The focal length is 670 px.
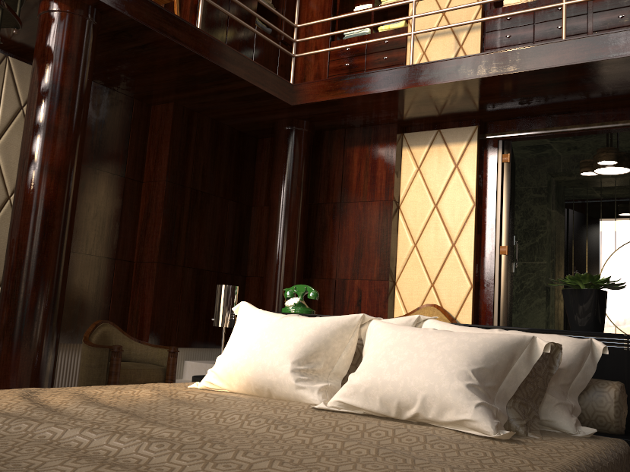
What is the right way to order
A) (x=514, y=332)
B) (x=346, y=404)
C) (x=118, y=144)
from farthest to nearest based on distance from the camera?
(x=118, y=144) → (x=514, y=332) → (x=346, y=404)

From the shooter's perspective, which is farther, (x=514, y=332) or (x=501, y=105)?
(x=501, y=105)

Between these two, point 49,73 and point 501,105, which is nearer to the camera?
point 49,73

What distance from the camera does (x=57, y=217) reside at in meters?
3.34

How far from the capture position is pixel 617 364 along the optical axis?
2.20 m

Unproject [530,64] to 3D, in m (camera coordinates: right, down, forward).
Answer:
(1.28, -1.03, 4.03)

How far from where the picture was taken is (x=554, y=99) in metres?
4.48

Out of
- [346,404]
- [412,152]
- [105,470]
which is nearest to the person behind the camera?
[105,470]

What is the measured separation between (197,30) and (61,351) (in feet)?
7.52

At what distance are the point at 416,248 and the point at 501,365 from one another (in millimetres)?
3322

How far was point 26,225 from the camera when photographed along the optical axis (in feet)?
10.8

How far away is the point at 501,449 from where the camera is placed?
1486mm

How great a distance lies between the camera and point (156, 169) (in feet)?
16.5

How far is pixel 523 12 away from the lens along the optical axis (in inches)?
163

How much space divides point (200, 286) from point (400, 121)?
2.01 m

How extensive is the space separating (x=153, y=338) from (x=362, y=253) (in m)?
1.68

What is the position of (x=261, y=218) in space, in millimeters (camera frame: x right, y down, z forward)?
(-463, -147, 5757)

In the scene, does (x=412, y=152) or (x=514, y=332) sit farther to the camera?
(x=412, y=152)

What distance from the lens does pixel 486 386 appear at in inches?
67.8

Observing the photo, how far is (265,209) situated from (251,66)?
1527mm

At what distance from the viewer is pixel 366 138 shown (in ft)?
17.5

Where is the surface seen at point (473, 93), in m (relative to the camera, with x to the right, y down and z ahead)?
(1.05, -0.94, 4.46)

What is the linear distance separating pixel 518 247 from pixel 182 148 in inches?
126
